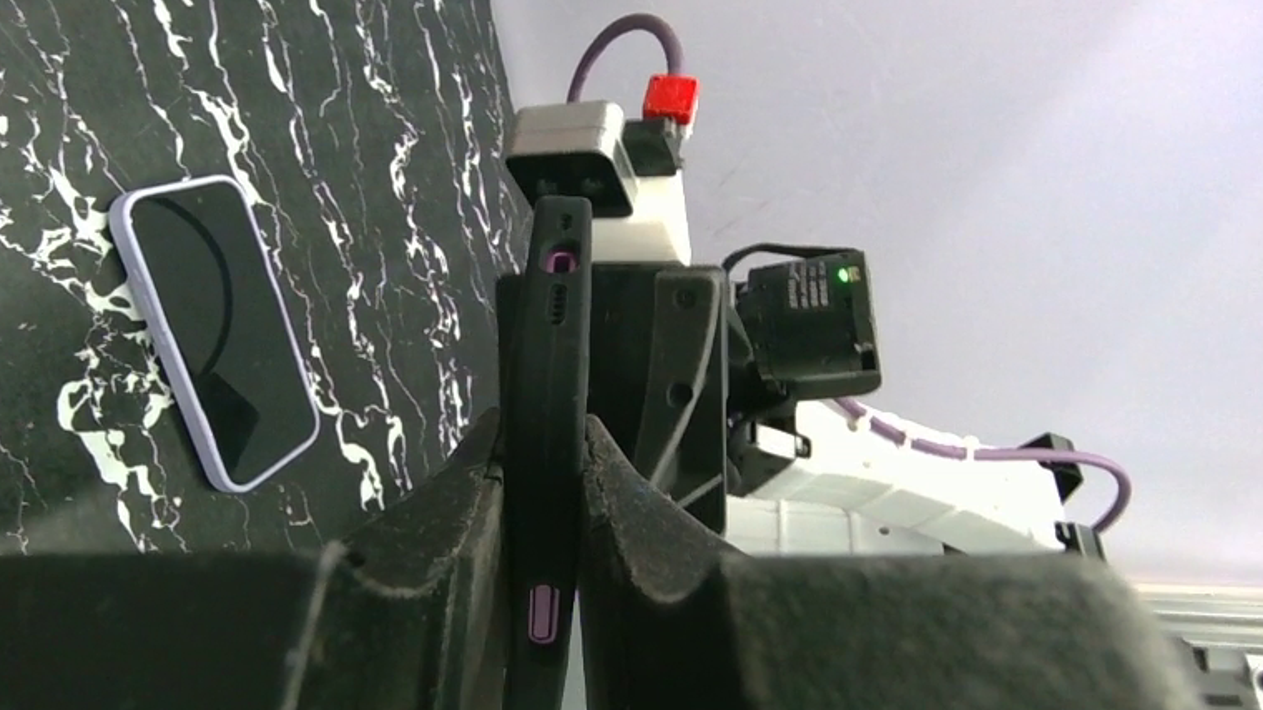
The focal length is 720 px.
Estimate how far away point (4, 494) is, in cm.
26.5
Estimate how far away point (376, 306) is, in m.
0.49
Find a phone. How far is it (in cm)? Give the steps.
Pixel: (191, 250)
Edges: (169, 183), (267, 478)
Size in pixels = √((267 - 169)² + (478 - 183)²) = 311 px
Physical size ≈ 15.3 cm
Depth = focal length × physical size / size in pixels = 720 × 15.3 / 311 = 35.4 cm
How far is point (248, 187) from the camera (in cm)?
39.3
